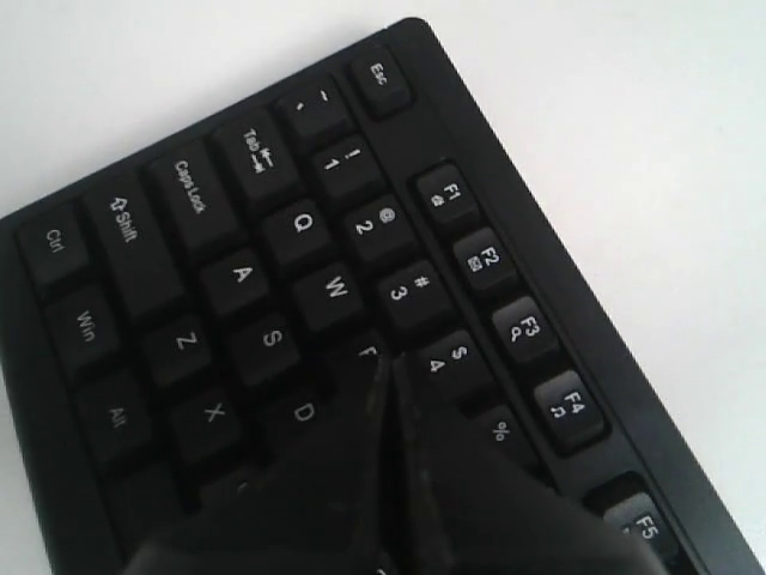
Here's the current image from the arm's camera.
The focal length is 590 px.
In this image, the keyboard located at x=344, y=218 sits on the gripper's left.
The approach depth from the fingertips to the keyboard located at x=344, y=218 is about 4 cm.
